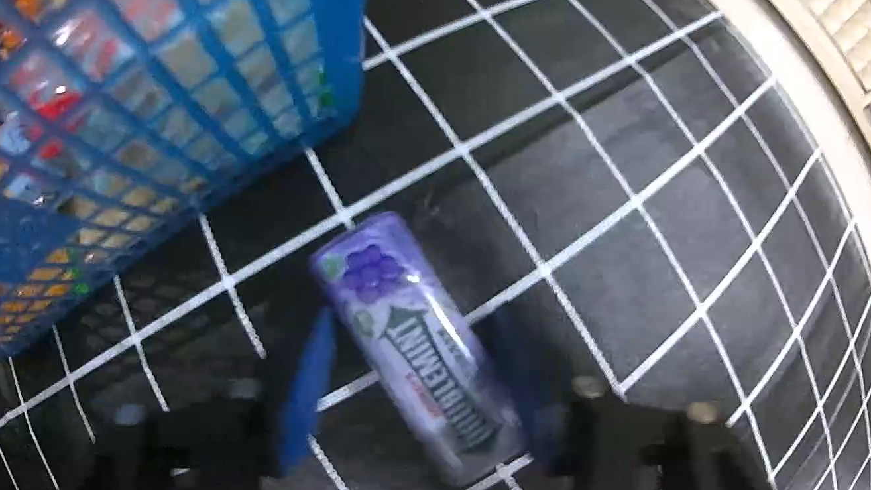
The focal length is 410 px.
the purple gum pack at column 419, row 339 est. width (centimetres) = 2.8
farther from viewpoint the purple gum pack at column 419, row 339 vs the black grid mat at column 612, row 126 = black grid mat
